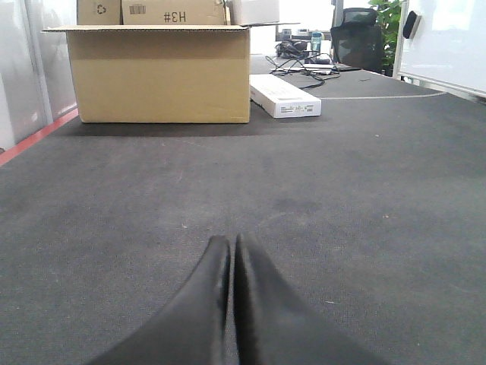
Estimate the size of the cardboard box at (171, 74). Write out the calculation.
True size ~ 44.0 cm
Edge pixels: (72, 74), (248, 74)
Apparent size = 248 - 72 = 176 px
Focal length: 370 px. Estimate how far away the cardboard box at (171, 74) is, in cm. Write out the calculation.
Depth = focal length * true size / apparent size = 370 * 44.0 / 176 = 92.5 cm
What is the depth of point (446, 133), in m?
0.901
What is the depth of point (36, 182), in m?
0.636
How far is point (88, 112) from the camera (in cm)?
98.8
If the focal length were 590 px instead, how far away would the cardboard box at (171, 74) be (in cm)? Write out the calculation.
Depth = focal length * true size / apparent size = 590 * 44.0 / 176 = 147.5 cm
